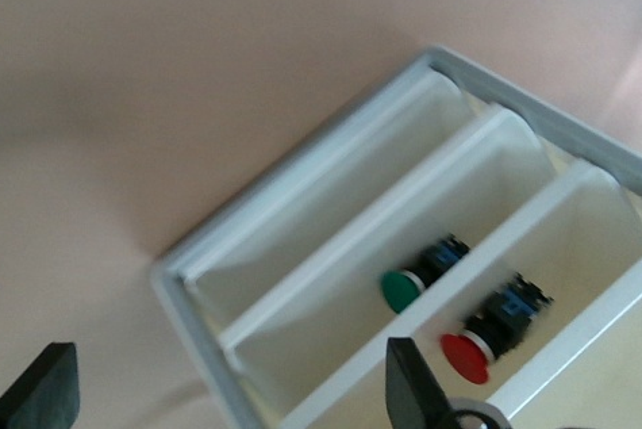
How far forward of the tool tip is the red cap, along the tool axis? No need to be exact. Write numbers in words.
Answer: Nineteen centimetres.
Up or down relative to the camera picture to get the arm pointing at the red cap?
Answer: Down.
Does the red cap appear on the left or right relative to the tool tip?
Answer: Right.
